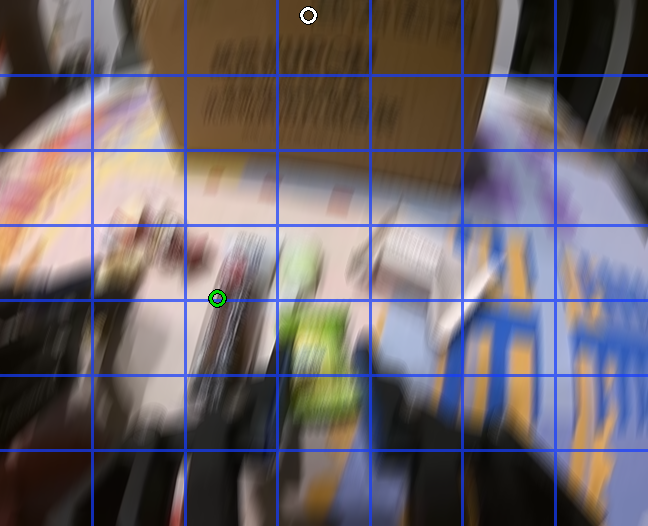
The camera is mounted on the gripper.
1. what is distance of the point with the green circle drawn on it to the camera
12.9cm
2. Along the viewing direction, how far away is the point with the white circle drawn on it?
11.6cm
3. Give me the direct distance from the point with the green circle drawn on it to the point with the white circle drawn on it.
15.2cm
